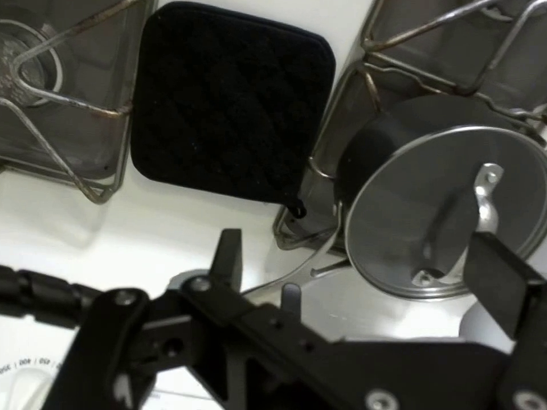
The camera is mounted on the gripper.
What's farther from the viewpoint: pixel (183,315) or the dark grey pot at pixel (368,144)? dark grey pot at pixel (368,144)
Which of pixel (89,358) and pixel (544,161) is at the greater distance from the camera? pixel (544,161)
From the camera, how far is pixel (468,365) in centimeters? 9.0
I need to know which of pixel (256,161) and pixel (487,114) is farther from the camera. pixel (256,161)
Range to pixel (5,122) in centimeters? 40.5
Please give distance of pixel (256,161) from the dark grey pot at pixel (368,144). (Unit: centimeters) 12.1
